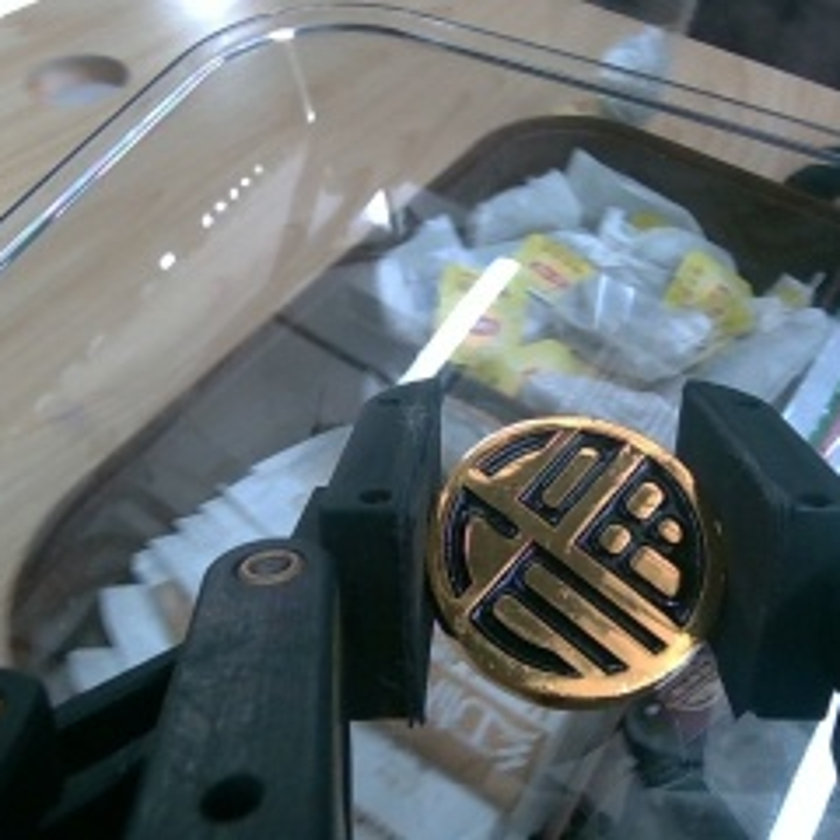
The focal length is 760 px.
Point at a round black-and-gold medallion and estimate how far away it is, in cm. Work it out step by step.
Pixel: (575, 575)
Edges: (440, 602), (696, 520)
Apparent size = √((696 - 440)² + (602 - 520)²) = 269 px
Actual size ≈ 3.3 cm
Depth = focal length · actual size / apparent size = 760 · 3.3 / 269 = 9.3 cm
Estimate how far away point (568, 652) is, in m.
0.087
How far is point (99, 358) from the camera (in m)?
0.276
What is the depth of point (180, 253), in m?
0.311
